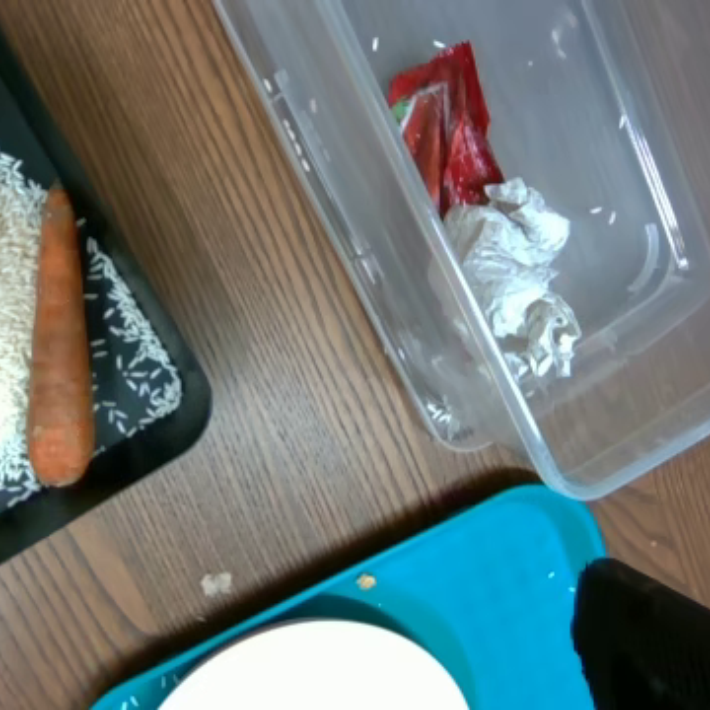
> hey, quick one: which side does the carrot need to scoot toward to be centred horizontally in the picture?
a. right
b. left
a
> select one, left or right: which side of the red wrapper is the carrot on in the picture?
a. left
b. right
a
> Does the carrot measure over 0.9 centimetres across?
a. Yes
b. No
a
